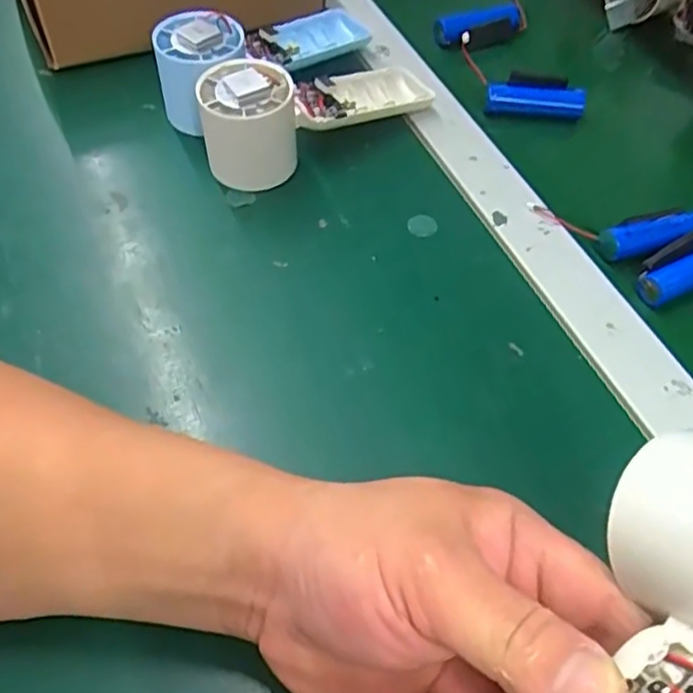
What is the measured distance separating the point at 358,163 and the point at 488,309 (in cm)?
12.9

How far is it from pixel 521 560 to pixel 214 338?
19.5 centimetres

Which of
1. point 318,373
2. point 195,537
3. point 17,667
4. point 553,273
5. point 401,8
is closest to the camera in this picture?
point 195,537

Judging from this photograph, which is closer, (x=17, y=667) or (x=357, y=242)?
(x=17, y=667)

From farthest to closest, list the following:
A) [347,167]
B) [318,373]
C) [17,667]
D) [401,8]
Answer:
[401,8] → [347,167] → [318,373] → [17,667]

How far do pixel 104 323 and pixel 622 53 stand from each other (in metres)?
0.462

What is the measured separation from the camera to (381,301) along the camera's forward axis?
1.173 feet

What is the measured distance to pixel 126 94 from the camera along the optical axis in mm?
449

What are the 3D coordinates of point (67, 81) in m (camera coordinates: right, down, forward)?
(-0.190, -0.181, 0.461)

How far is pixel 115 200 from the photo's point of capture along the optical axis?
0.388m

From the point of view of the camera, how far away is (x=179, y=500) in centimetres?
21.5

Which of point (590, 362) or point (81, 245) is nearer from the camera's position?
point (590, 362)

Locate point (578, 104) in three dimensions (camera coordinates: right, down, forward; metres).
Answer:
(0.152, -0.158, 0.444)

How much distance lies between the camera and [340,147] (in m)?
0.421

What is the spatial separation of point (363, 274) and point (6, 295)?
0.607 feet

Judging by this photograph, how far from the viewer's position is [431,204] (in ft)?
1.304

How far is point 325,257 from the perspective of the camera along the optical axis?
0.370 m

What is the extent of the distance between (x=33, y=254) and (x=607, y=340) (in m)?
0.308

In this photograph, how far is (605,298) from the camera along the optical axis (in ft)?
1.182

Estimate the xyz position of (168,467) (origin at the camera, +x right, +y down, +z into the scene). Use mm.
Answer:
(-58, 39, 221)

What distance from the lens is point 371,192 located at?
40.1 cm

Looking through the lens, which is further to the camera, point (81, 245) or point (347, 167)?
point (347, 167)

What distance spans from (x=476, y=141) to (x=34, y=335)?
0.283m
